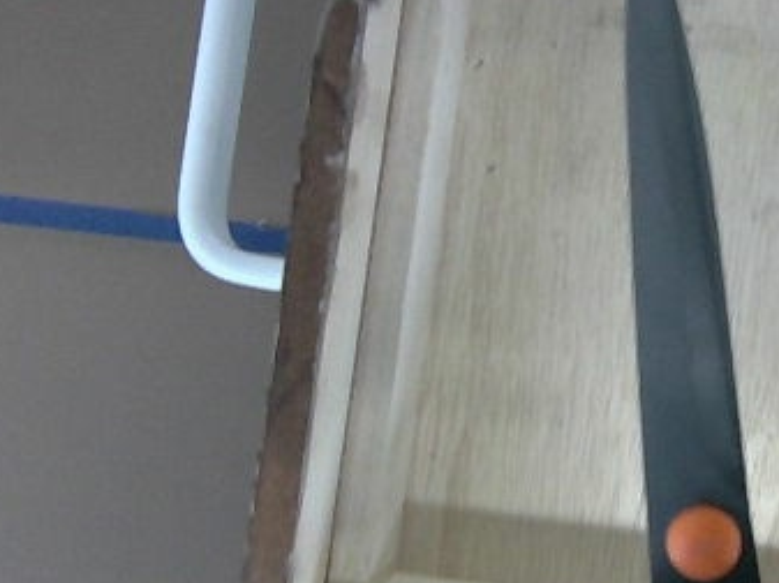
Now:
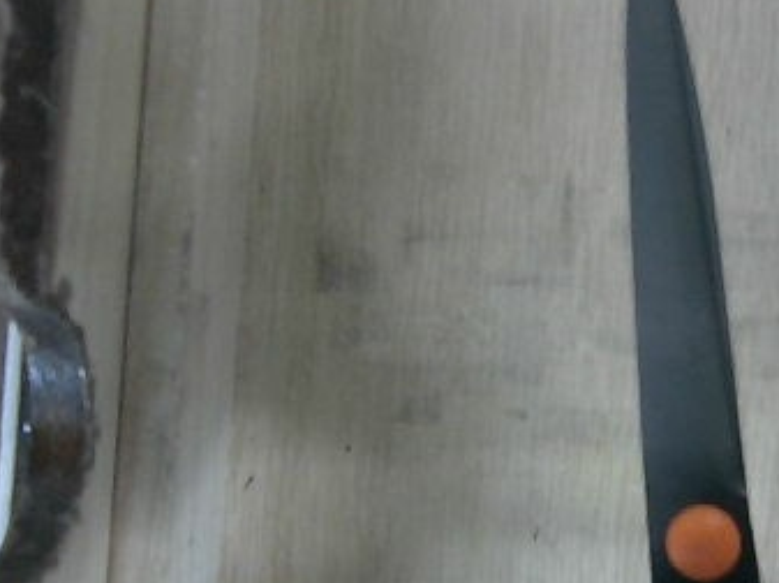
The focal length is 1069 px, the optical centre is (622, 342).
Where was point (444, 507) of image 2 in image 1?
[625, 95]
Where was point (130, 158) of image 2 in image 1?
out of view
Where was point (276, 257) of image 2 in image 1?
out of view
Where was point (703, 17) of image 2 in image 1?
out of view
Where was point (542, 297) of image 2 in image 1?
out of view
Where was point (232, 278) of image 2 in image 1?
out of view
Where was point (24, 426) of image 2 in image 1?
out of view
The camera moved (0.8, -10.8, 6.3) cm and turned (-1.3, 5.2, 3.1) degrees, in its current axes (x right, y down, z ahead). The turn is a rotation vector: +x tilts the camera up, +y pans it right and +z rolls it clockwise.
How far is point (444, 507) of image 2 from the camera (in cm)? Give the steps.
Match in image 1: (625, 95)
Lens distortion: small
Without the rotation = (625, 95) rotated by (1.3, -5.2, -3.1) degrees = (513, 71)
Parallax in y = 71 - 507 = -436 px
Pixels from centre = 71 - 342 = -271 px
Depth = (focal length * move down - pixels from centre * move ahead) / parallax = (1069 * (-10.8) - (-271) * 6.3) / (-436) = (-11545.2 - (-1707.3)) / (-436) = -9837.9 / (-436) = 22.6 cm
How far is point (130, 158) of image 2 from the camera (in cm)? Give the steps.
Match in image 1: out of view, so can't triangulate
Depth ~ 17.7 cm
